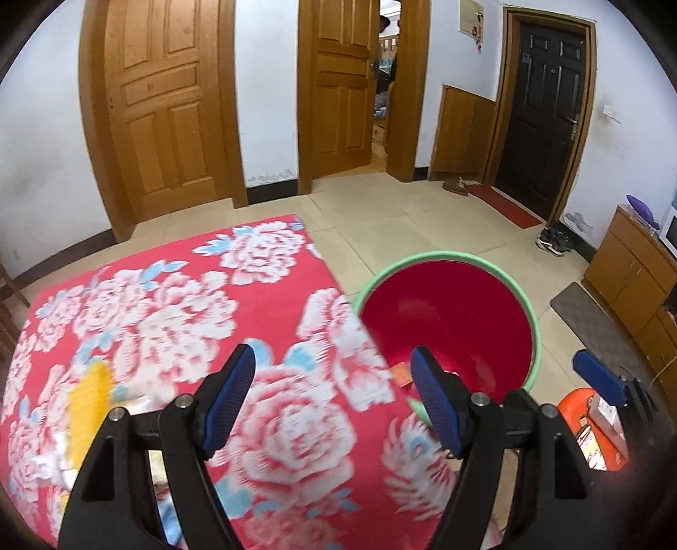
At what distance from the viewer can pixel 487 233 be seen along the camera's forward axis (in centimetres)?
147.6

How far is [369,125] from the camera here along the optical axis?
202.8cm

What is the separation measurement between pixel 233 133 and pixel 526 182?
2.468 metres

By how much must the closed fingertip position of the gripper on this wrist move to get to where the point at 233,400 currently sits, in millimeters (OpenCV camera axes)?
(-38, 11, -45)

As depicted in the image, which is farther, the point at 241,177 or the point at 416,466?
the point at 241,177

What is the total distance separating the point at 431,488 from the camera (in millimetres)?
131

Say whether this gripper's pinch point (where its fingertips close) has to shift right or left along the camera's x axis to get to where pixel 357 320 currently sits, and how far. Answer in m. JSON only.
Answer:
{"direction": "right", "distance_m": 0.022}

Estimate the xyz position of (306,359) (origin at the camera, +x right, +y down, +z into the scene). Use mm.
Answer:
(-24, 68, 215)

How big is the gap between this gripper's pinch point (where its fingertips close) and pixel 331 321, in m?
0.117

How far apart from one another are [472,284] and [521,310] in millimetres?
89

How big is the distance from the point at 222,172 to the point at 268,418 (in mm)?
1755

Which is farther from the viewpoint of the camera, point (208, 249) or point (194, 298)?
point (208, 249)

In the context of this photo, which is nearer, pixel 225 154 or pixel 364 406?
pixel 364 406

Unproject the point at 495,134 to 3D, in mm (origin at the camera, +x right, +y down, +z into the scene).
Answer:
(1537, -1403, 1857)

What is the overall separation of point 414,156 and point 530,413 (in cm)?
218.9

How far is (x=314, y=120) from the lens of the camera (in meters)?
1.631

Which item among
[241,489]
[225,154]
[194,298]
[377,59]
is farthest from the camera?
[377,59]

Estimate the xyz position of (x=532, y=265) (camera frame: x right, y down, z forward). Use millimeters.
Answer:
(1190, -93, 1243)

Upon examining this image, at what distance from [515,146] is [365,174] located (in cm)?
154.7

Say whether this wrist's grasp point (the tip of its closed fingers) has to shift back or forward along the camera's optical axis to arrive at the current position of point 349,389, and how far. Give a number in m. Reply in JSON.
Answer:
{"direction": "forward", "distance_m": 0.065}

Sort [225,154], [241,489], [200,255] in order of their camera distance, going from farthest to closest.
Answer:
[225,154] → [200,255] → [241,489]

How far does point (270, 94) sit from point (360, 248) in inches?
40.99

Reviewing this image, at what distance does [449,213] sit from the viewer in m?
1.632

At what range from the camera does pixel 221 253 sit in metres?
0.326

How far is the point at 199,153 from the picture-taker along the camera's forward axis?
1.399 m

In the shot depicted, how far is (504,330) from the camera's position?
31.4cm

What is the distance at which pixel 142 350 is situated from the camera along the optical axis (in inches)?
8.03
